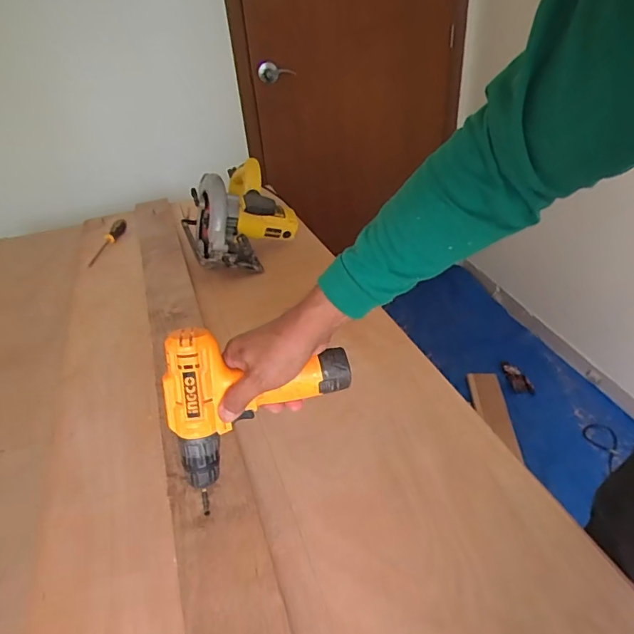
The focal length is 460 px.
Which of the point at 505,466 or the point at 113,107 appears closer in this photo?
the point at 505,466

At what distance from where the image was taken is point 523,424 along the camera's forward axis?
1580mm

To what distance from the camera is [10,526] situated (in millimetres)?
594

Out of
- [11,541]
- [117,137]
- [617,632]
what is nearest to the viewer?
[617,632]

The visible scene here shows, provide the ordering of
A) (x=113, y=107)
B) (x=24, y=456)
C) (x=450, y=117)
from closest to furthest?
1. (x=24, y=456)
2. (x=113, y=107)
3. (x=450, y=117)

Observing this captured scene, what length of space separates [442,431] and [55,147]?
3.883 feet

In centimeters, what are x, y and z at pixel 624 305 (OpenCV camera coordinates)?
(101.6, -3.9, 153.4)

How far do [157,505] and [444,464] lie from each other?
373 millimetres

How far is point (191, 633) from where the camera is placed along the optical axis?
0.455 m

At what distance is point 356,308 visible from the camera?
474 millimetres

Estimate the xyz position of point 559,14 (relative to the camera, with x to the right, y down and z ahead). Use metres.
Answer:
(0.147, -0.183, 0.280)

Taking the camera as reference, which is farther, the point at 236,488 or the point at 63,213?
the point at 63,213

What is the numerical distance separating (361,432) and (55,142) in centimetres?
108.4

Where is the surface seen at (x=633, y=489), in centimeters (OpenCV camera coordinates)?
(33.4, 18.2, 49.0)

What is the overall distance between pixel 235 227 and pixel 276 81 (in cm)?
87.3

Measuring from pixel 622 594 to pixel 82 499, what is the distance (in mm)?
626

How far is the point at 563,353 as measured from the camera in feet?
5.846

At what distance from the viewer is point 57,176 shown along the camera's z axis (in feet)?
4.401

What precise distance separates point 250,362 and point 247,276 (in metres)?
0.588

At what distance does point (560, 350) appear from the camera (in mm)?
1800

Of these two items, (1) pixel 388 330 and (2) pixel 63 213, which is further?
(2) pixel 63 213

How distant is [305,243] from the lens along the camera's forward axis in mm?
1180

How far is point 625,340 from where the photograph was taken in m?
1.528
